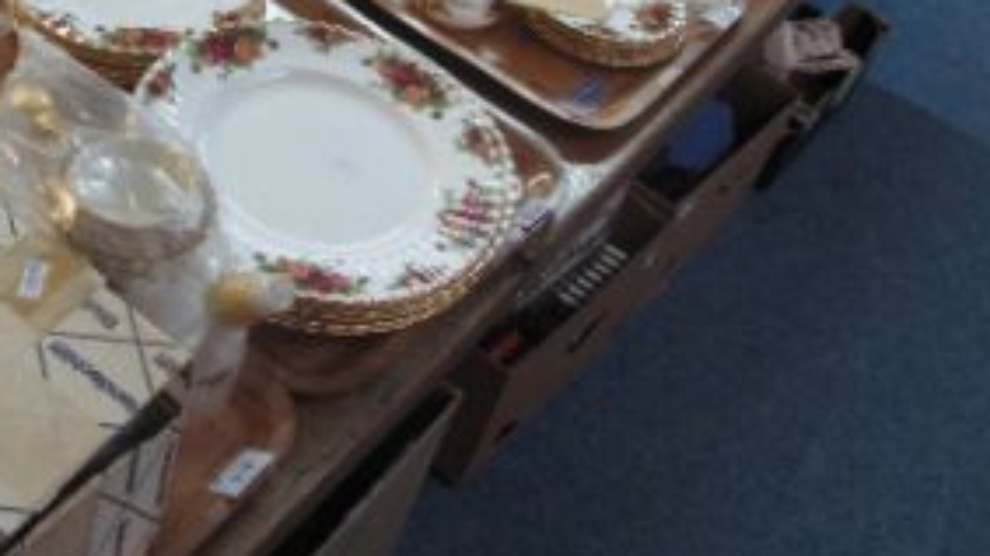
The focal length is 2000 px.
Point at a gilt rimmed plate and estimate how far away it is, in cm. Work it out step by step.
Position in the image: (341, 162)
Edges: (166, 57), (495, 250)
Apparent size = √((495 - 166)² + (250 - 57)²) = 381 px
Physical size ≈ 26.9 cm
Depth = focal length · physical size / apparent size = 2000 · 26.9 / 381 = 141.2 cm
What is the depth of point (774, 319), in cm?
227.3
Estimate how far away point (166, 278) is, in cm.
116.2
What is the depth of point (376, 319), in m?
1.316
